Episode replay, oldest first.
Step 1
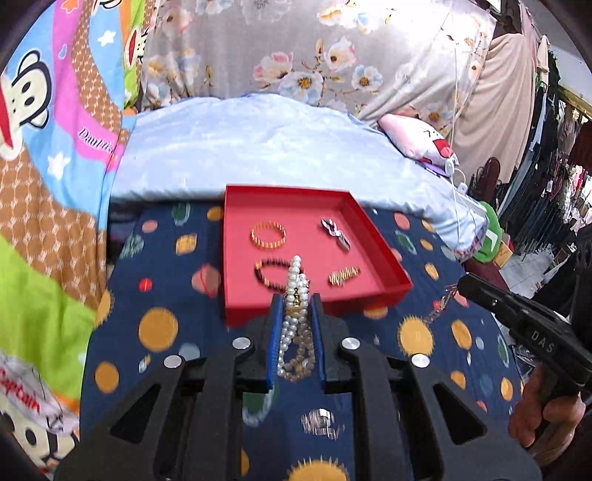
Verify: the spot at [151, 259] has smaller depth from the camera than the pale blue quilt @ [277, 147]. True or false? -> true
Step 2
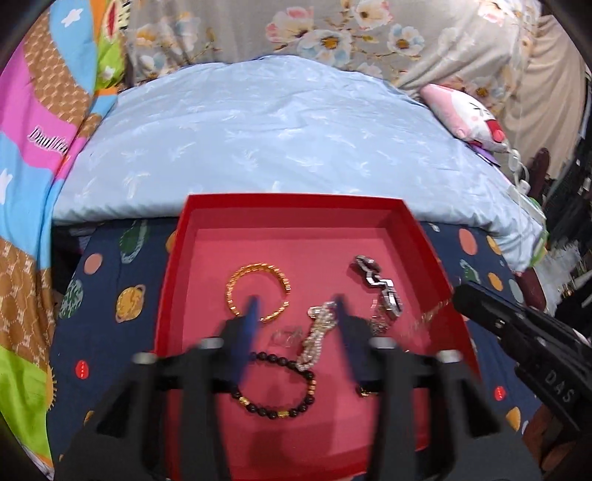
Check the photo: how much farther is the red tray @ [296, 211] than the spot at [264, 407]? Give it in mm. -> ~100 millimeters
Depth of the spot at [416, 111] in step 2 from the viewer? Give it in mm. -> ~713 millimeters
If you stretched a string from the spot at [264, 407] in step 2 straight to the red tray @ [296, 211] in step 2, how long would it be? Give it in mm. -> ~189 millimeters
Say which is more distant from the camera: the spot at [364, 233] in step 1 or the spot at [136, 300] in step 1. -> the spot at [364, 233] in step 1
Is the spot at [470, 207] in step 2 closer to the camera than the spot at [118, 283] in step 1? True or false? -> false
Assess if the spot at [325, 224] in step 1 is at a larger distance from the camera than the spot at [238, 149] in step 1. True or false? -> false
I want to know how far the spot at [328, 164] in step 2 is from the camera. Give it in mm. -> ~300 millimeters
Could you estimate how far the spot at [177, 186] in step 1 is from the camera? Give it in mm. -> ~366 millimeters
